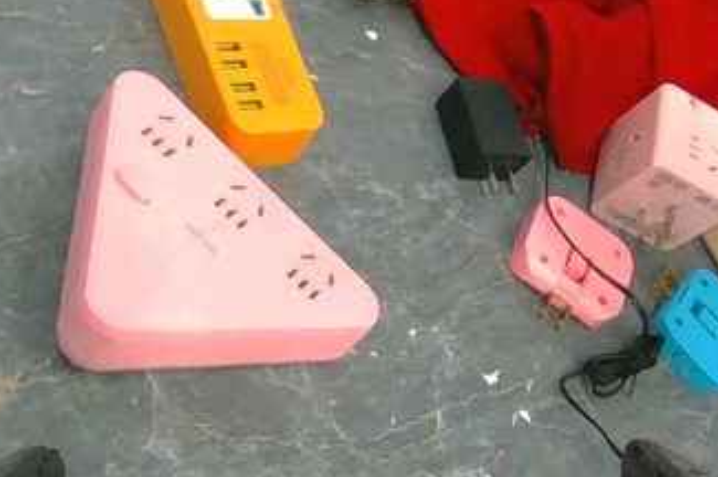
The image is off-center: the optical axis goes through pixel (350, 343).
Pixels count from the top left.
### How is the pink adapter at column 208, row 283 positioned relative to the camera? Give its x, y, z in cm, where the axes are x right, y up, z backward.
(-5.5, 2.3, -37.0)

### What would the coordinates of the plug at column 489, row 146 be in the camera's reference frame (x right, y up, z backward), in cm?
(7.2, 10.2, -49.5)

